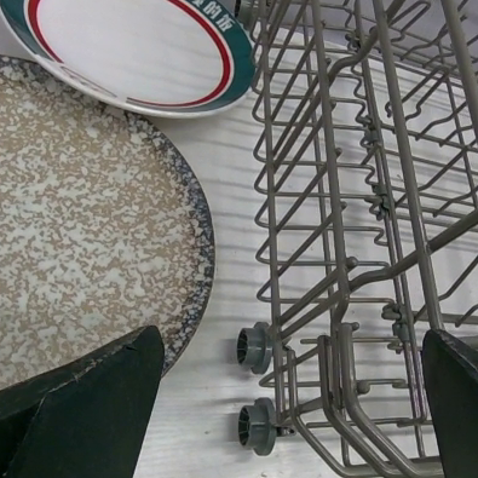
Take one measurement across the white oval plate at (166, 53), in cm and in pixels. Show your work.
Actual size ~ 18.1 cm
Edges: (30, 53), (251, 53)
Apparent size = 251 - 30 = 221 px
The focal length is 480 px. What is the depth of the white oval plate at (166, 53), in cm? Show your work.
Depth = focal length * actual size / apparent size = 480 * 18.1 / 221 = 39.3 cm
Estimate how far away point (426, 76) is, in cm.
50.8
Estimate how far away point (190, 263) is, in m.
0.336
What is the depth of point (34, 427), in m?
0.082
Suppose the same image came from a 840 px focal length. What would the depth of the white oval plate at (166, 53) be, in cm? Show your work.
Depth = focal length * actual size / apparent size = 840 * 18.1 / 221 = 68.8 cm
